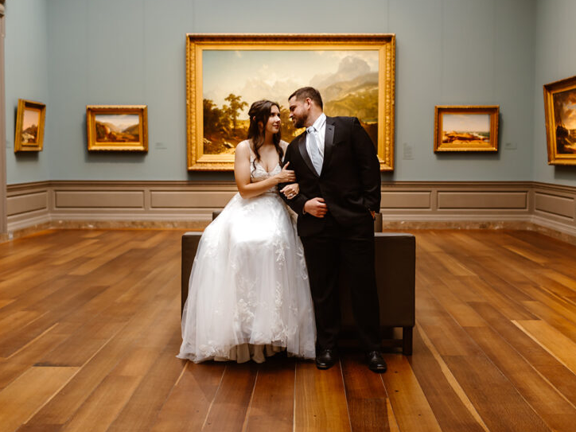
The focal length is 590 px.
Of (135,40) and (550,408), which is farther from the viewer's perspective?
(135,40)

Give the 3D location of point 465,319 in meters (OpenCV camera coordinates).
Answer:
(1.81, 1.05, 6.00)

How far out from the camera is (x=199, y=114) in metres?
12.7

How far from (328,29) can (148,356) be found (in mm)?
9580

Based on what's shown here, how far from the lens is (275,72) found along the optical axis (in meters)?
12.7

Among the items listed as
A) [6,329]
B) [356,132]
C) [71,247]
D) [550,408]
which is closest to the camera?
[550,408]

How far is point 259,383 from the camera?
4364mm

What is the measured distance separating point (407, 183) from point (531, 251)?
3.50m

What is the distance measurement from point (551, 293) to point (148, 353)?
15.6 feet

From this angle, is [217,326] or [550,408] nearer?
[550,408]

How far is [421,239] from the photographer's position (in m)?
11.3

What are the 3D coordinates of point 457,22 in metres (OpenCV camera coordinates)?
(3.69, -4.22, 12.64)

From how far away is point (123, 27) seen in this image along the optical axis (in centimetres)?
1280

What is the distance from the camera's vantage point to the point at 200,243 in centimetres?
497

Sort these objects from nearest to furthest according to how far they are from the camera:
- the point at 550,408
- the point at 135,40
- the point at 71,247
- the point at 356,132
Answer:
the point at 550,408 < the point at 356,132 < the point at 71,247 < the point at 135,40

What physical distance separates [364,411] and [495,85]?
417 inches

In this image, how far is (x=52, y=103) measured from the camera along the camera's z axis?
13011 mm

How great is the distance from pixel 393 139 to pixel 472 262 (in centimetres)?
447

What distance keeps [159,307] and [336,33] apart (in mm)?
8328

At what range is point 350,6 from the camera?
12642mm

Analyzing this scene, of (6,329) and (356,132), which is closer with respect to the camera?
(356,132)

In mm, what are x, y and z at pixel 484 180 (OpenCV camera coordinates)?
(4355, -777, 12919)

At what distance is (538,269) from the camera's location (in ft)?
27.9
